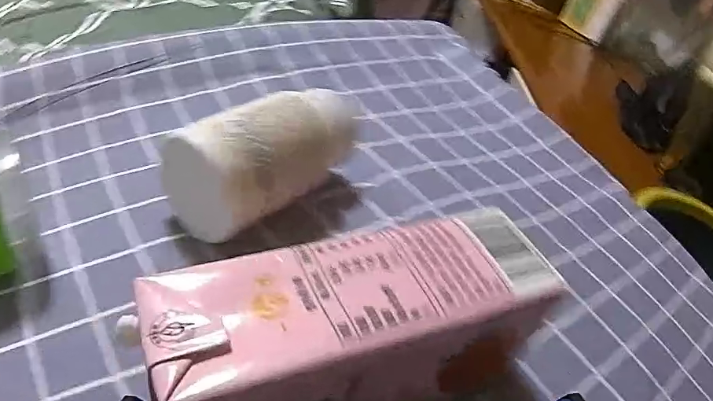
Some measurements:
Would a 3 centimetres gap between the fingers be wide enough for the white bottle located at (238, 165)? Reply YES or NO.
NO
In terms of distance from the camera, is the white bottle closer or farther than the pink milk carton located at (273, 354)?
farther
Which way does the white bottle need to move, left or right, to be horizontally centred in the photo?
right
Regarding the picture, is the pink milk carton located at (273, 354) down or up from the white bottle?
down
